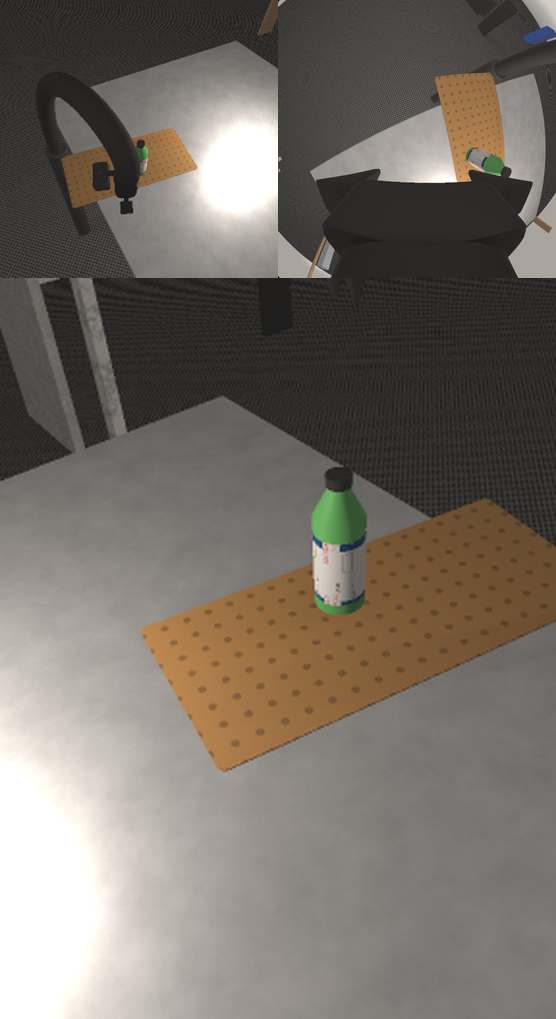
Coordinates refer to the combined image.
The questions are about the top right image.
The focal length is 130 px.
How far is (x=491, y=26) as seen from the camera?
96.1 centimetres

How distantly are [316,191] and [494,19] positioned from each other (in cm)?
320.7

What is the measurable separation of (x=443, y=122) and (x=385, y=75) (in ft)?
3.478

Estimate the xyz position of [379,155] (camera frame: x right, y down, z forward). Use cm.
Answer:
(-11.7, 5.0, 37.5)

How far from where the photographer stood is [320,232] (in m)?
1.317

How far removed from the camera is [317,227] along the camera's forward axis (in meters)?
1.296

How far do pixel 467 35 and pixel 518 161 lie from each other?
1672 millimetres

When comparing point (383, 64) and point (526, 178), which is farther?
point (383, 64)

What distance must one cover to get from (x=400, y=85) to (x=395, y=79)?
0.084 m

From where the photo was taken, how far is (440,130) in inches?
15.37

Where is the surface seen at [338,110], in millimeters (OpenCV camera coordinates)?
(-837, -299, 1143)

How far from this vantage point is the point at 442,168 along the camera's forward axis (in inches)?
16.23

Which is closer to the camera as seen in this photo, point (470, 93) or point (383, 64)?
point (470, 93)

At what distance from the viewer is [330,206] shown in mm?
70

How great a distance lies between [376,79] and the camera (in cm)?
115.4

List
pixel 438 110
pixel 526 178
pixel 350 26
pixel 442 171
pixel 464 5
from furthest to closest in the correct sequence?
pixel 464 5 → pixel 350 26 → pixel 526 178 → pixel 442 171 → pixel 438 110

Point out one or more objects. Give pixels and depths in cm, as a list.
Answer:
- bottle (487, 163): 30.2 cm

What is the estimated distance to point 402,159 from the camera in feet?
1.270
